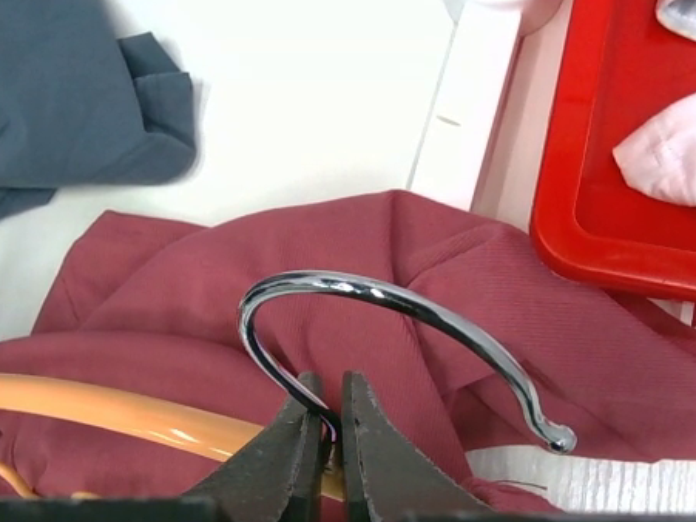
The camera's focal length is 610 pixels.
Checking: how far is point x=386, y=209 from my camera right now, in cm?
25.9
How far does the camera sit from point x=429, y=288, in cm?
23.5
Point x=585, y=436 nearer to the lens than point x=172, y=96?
yes
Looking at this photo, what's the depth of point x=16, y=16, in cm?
34.6
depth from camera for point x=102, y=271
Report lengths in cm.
30.2
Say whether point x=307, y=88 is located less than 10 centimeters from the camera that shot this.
no
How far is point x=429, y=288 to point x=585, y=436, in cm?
8.8
